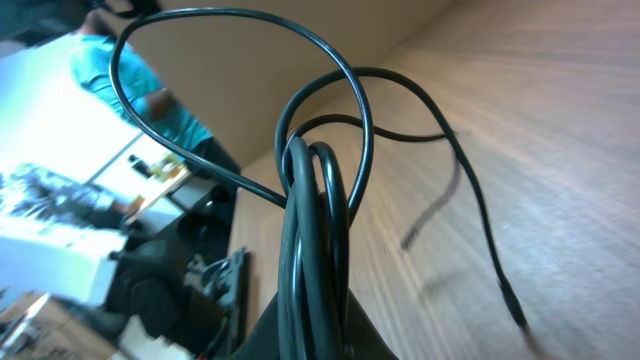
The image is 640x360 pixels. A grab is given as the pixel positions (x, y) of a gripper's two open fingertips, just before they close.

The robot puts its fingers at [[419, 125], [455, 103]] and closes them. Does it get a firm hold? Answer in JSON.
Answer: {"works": true}

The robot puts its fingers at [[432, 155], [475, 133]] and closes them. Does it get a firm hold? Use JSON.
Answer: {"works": false, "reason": "off_balance"}

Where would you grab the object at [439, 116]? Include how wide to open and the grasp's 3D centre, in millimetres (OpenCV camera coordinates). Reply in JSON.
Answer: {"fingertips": [[432, 129], [454, 116]], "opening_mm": 32, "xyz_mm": [168, -75, 429]}

